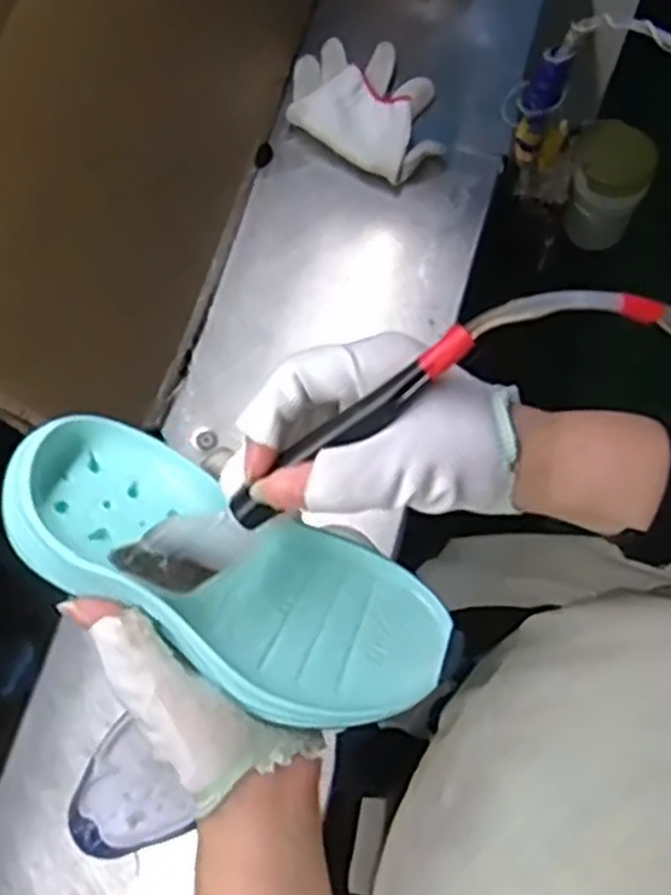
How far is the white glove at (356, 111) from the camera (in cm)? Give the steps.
Endpoints: (298, 59), (444, 154)
Actual size ~ 15.8 cm
Apparent size = sqrt((444 - 298)**2 + (154 - 59)**2) = 174 px
Focal length ~ 830 px
Distance from the camera = focal length * actual size / apparent size = 830 * 15.8 / 174 = 75.4 cm
